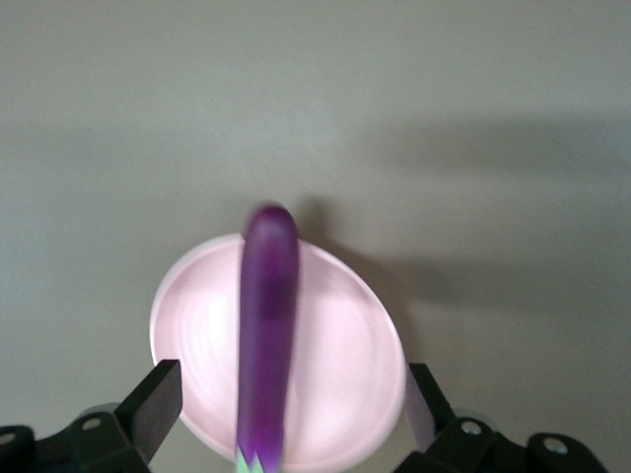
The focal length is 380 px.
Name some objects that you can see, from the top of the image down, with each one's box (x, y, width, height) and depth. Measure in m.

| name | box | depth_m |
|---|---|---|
| purple eggplant | [237, 205, 62, 268] | 0.227 |
| pink plate | [150, 235, 255, 238] | 0.293 |

